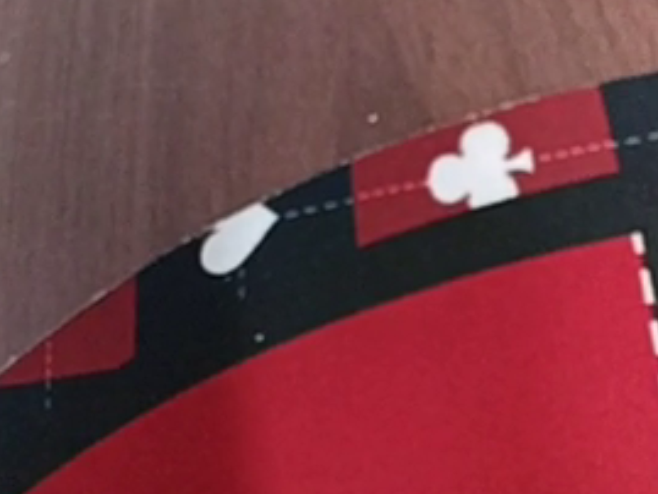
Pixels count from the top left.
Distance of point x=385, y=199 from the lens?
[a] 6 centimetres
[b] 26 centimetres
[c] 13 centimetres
c
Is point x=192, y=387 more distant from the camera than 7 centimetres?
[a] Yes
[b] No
a
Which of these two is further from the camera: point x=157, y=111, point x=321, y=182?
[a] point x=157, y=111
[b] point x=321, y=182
a
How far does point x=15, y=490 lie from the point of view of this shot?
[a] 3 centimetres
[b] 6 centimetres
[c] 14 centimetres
c
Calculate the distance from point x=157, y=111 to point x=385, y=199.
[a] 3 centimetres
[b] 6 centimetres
b
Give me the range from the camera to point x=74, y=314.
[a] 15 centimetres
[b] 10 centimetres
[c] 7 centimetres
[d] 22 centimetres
a
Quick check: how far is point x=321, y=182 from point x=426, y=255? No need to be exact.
2 centimetres
